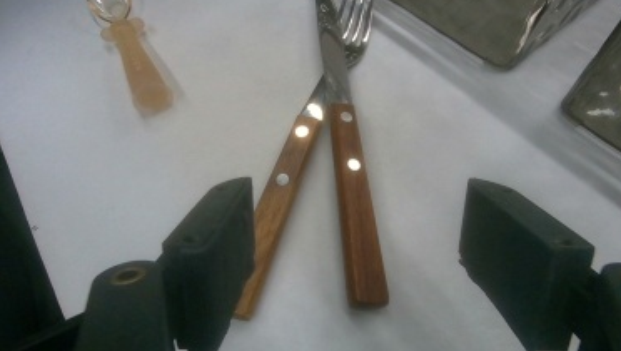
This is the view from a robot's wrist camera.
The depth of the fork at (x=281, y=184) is 6 inches.
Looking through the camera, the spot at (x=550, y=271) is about 3 inches away.
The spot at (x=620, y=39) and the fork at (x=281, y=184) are 6 inches apart.
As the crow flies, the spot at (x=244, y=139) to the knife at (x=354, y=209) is 3 inches.
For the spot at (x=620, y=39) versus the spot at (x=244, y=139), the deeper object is the spot at (x=244, y=139).
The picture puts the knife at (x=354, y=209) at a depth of 6 inches.
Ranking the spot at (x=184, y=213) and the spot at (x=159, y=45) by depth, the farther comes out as the spot at (x=159, y=45).
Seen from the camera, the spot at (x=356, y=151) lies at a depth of 7 inches.
